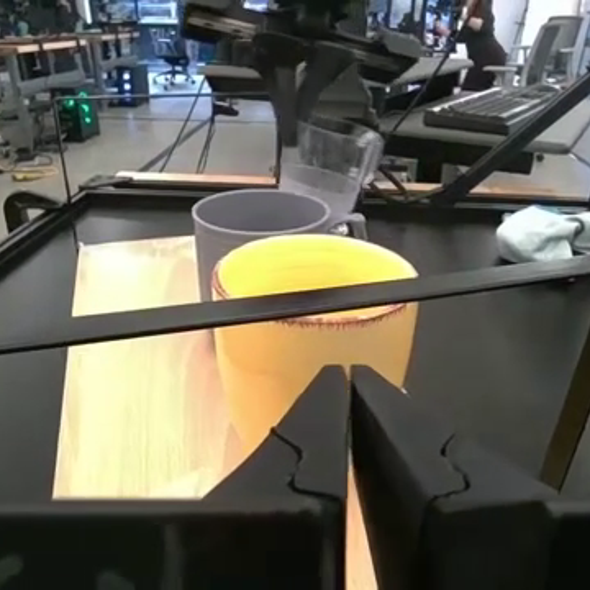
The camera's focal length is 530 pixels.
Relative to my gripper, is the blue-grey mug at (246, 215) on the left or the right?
Left.
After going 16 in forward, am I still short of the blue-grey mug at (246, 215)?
No.
